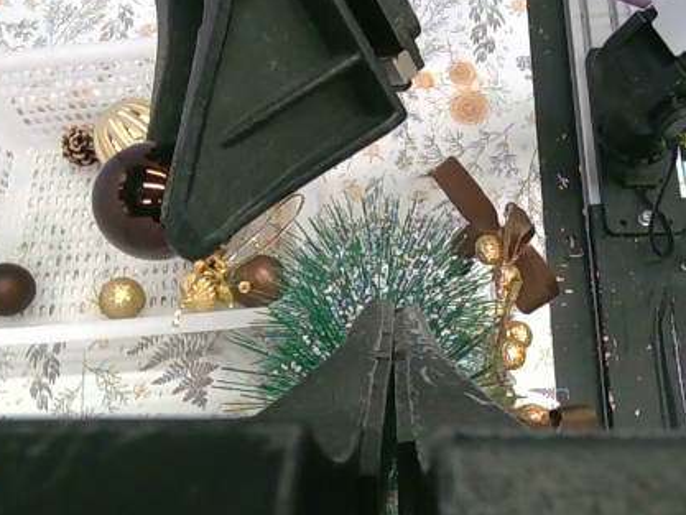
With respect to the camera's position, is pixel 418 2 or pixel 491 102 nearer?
pixel 491 102

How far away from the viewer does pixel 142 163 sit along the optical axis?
198 millimetres

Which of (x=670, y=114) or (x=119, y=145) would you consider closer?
(x=670, y=114)

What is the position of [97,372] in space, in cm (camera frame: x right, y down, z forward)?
(-21.5, 10.1, 59.0)

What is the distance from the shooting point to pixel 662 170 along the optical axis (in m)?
0.556

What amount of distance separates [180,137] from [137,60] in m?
0.444

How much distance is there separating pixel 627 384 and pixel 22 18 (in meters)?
0.743

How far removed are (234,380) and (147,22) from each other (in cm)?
41.5

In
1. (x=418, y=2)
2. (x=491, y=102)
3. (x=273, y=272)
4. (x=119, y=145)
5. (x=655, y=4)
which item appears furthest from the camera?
(x=418, y=2)

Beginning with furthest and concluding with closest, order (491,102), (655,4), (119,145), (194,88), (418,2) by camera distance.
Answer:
(418,2), (491,102), (119,145), (655,4), (194,88)

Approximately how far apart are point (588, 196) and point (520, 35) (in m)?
0.194

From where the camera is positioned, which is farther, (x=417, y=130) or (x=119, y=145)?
(x=417, y=130)

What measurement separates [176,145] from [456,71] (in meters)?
0.506

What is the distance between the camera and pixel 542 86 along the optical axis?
2.048ft

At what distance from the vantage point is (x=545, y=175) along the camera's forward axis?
23.39 inches

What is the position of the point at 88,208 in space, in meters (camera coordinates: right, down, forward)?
(-0.248, -0.049, 0.649)

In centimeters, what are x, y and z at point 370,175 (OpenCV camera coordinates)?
(2.8, -7.9, 61.5)

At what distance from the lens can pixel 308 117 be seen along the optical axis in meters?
0.197

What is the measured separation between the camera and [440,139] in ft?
2.027

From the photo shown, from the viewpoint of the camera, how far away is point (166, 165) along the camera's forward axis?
19.8 cm

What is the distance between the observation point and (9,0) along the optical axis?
0.757 meters

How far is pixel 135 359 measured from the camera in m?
0.589

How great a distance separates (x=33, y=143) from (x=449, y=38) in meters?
0.444
